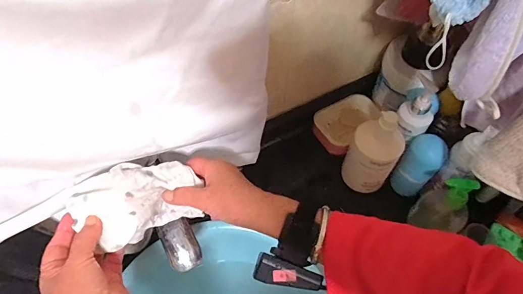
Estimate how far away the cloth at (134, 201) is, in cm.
39.2
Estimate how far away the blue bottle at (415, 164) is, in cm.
55.2
